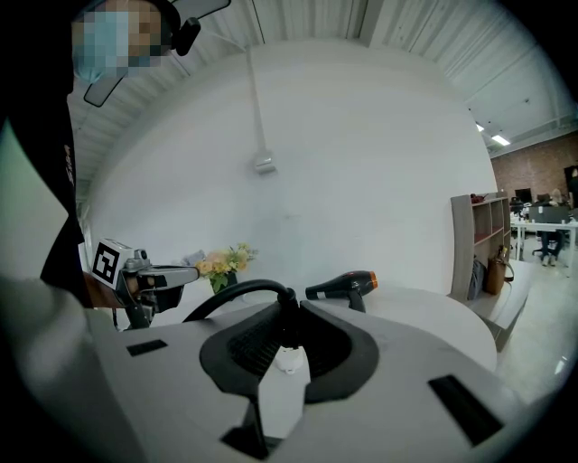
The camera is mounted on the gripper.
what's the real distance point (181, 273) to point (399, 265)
82.8 cm

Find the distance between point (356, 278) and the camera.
39.8 cm

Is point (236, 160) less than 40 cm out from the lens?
no

